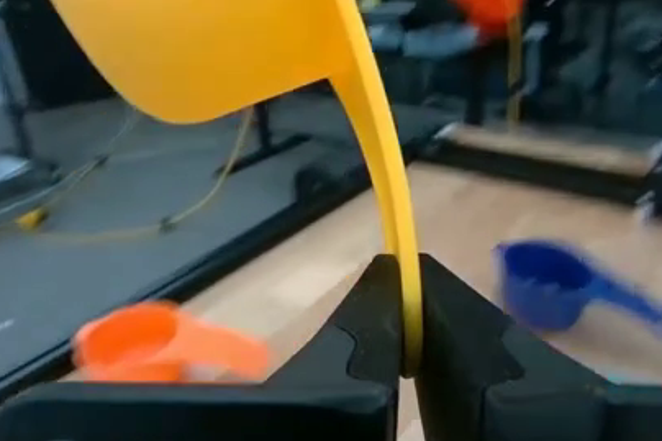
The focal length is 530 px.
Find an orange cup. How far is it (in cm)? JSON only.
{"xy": [133, 340], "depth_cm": 41.2}
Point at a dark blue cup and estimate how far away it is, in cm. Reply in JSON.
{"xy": [554, 282], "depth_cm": 43.7}
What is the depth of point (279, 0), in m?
0.096
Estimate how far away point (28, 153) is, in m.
3.178
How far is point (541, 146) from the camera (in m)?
0.754
